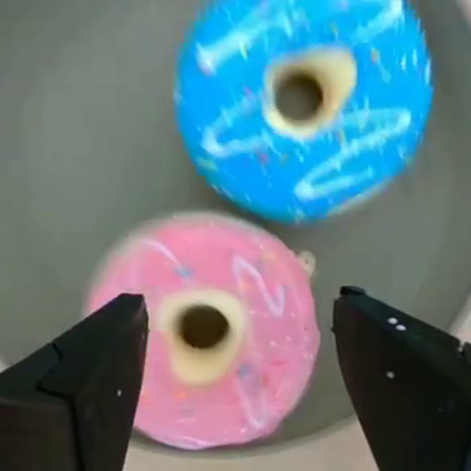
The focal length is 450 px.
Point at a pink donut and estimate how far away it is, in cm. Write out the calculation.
Location: (192, 253)
Edge pixels: (167, 219), (259, 437)
Apparent size = √((259 − 167)² + (437 − 219)²) = 237 px
Physical size ≈ 8.0 cm
Distance from the camera = focal length × physical size ÷ apparent size = 450 × 8.0 ÷ 237 = 15.2 cm
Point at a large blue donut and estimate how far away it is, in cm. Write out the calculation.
Location: (279, 17)
Edge pixels: (174, 99), (430, 99)
Apparent size = 430 − 174 = 256 px
Physical size ≈ 8.0 cm
Distance from the camera = focal length × physical size ÷ apparent size = 450 × 8.0 ÷ 256 = 14.1 cm
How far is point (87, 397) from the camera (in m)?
0.063
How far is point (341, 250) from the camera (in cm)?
15.9
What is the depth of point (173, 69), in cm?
16.1
